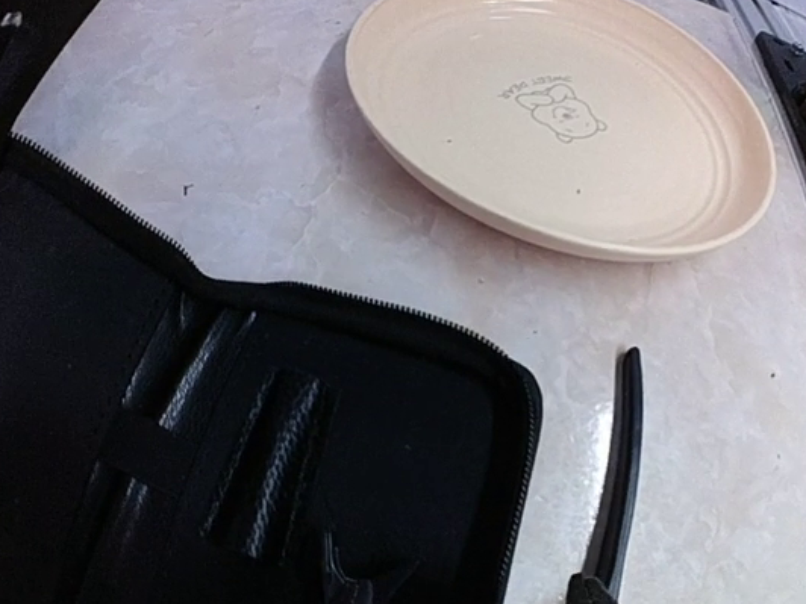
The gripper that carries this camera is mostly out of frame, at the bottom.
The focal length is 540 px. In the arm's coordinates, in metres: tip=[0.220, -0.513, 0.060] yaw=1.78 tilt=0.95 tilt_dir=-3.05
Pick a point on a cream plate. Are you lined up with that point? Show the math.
Cream plate: at (550, 106)
Going straight down, the gripper lands at: (443, 601)
Offset right in the picture ≈ 0.048 m
Offset up in the picture ≈ 0.201 m
Picture right, in the arm's axes = (cos(yaw), sin(yaw)) = (cos(1.78), sin(1.78)) = (-0.208, 0.978)
Picture up, in the arm's axes = (-sin(yaw), cos(yaw)) = (-0.978, -0.208)
Move = offset right × picture right + offset up × picture up = 0.048 × (-0.208, 0.978) + 0.201 × (-0.978, -0.208) = (-0.207, 0.005) m
Goal = tip + move = (0.220, -0.513) + (-0.207, 0.005) = (0.013, -0.508) m
Length of the move = √((-0.207)² + 0.005²) = 0.207 m
Lined up (within 0.02 m)? 0.207 ≥ 0.02, so no
